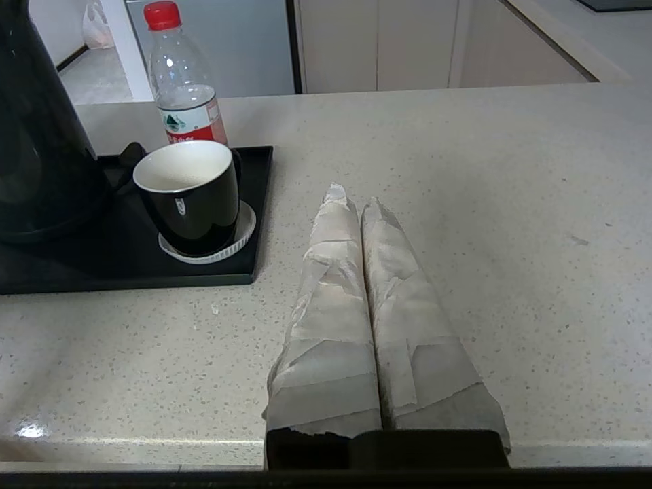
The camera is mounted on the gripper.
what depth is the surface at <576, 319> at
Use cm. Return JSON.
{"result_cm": 37.2}
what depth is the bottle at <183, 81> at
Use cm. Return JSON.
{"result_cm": 44.0}
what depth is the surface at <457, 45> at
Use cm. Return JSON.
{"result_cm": 173.5}
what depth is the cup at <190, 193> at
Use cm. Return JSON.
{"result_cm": 37.3}
